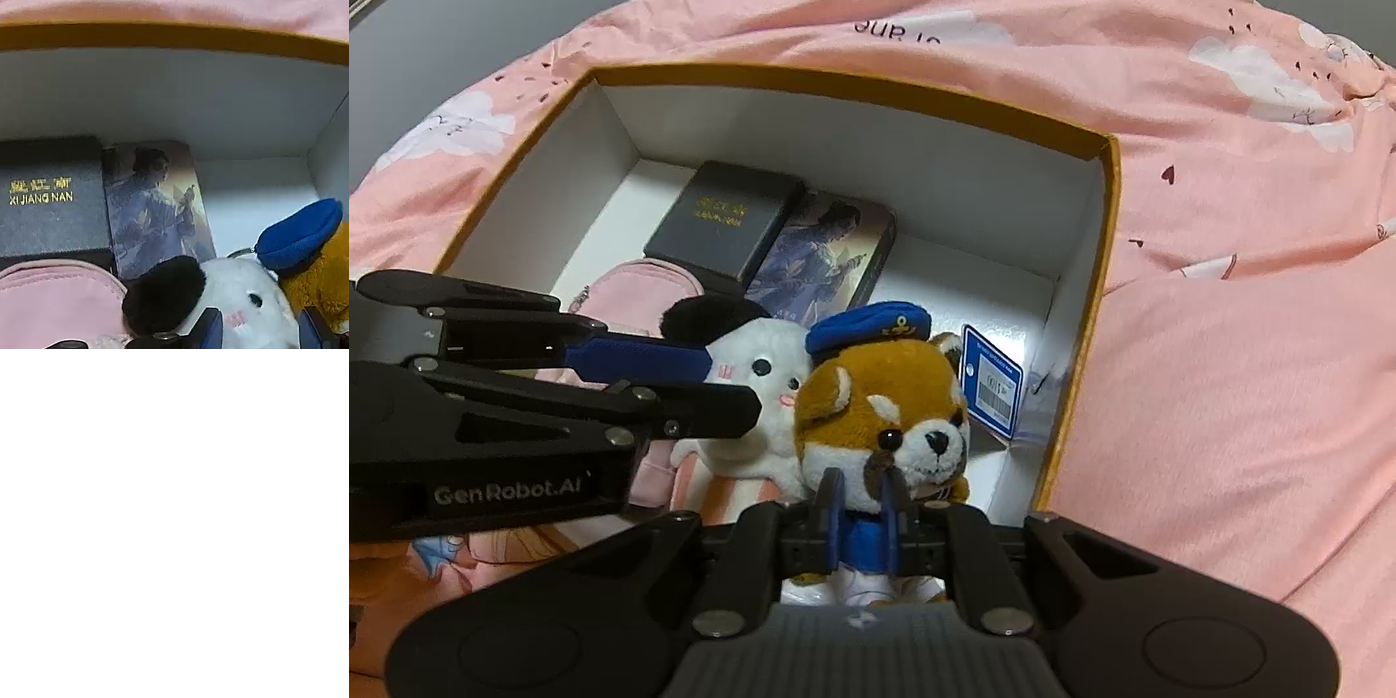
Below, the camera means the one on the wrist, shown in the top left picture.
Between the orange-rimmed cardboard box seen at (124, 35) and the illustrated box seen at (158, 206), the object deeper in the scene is the illustrated box.
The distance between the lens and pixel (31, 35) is 18.7 cm.
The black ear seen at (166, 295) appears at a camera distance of 16.2 cm.
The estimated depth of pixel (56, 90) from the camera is 21.9 cm.
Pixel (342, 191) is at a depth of 27.5 cm.
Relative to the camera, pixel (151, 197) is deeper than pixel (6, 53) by 5.5 cm.
